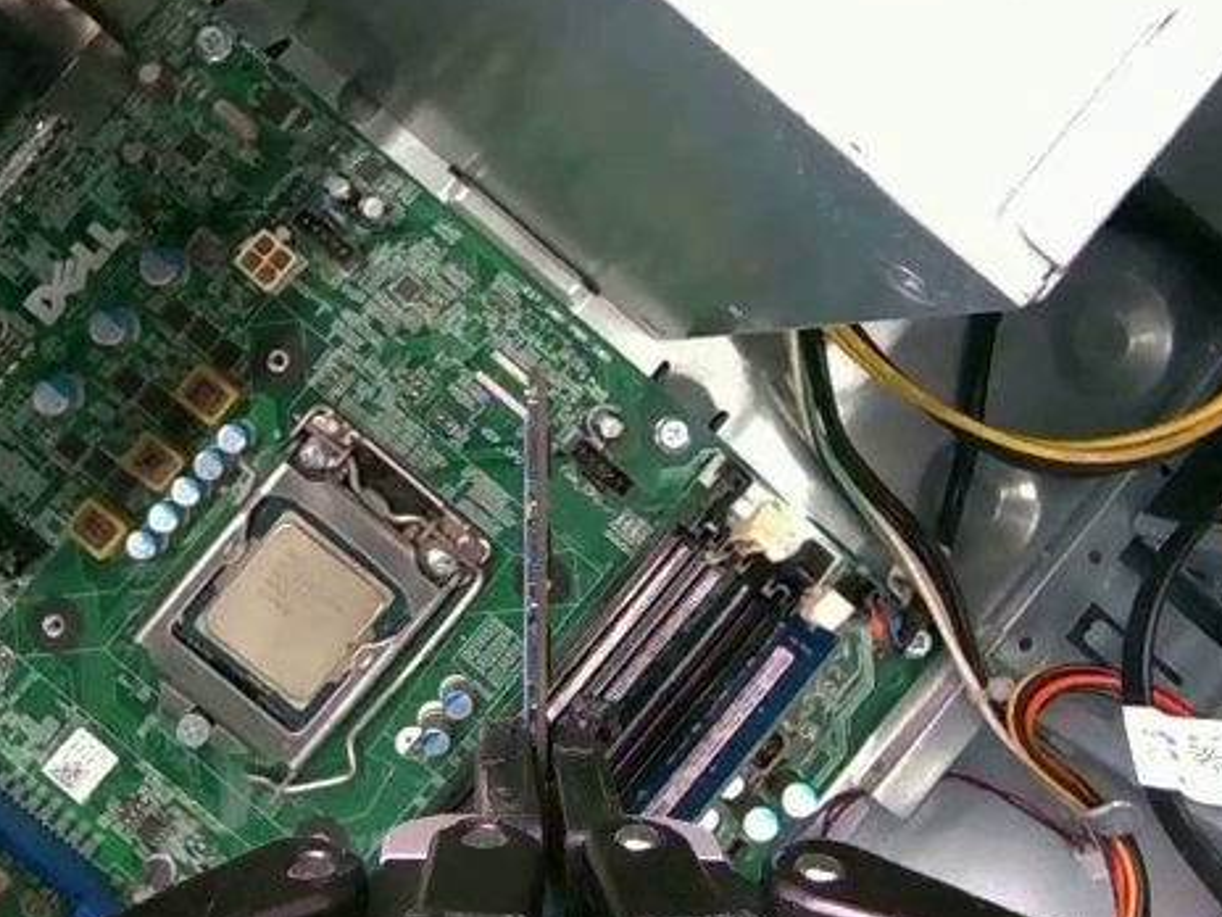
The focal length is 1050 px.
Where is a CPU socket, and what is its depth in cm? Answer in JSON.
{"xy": [306, 604], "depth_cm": 22.3}
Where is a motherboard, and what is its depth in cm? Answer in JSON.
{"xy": [138, 554], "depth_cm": 21.9}
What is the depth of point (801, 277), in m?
0.128
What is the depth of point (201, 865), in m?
0.227
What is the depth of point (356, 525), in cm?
22.5
